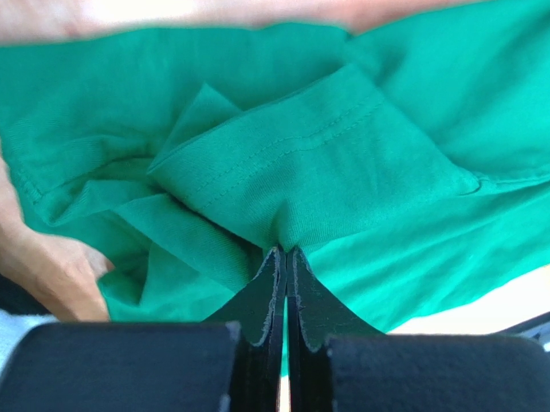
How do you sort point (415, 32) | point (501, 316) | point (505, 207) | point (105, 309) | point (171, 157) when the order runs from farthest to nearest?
point (501, 316) → point (505, 207) → point (105, 309) → point (415, 32) → point (171, 157)

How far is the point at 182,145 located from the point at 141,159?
0.026m

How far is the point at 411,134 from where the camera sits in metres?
0.201

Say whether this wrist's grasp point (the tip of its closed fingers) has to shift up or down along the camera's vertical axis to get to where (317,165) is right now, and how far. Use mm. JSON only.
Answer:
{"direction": "up", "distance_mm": 41}

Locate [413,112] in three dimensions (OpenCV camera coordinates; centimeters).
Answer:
(8.0, -5.4, 21.2)

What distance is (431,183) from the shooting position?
0.206 m

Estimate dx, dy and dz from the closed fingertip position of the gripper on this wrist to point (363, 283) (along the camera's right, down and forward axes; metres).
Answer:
(0.053, 0.030, 0.090)

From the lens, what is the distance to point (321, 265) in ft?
0.725

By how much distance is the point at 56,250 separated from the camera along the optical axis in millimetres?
199

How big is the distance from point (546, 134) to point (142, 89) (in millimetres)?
248

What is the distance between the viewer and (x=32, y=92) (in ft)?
0.546

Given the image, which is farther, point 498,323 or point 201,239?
point 498,323

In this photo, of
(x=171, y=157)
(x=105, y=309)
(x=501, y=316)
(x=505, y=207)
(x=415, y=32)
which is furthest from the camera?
(x=501, y=316)

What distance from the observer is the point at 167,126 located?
18.7 cm

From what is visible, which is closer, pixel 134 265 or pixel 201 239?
pixel 201 239

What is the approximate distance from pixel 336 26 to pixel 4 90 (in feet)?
0.514

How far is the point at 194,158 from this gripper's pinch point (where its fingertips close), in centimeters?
6.6

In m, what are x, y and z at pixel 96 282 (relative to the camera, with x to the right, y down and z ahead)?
(-0.099, 0.043, 0.209)

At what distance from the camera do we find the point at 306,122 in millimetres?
188

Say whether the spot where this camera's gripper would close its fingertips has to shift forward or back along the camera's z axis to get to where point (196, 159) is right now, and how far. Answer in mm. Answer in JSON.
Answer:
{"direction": "forward", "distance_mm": 27}

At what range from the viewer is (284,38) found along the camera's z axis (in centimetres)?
18.6

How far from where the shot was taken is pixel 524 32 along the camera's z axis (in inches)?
8.33

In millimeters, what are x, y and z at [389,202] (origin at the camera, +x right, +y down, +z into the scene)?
(62, -2, 200)

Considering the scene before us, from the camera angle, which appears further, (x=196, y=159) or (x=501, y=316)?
(x=501, y=316)

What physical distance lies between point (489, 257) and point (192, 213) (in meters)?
0.218

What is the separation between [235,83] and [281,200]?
0.064 metres

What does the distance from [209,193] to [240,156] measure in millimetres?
23
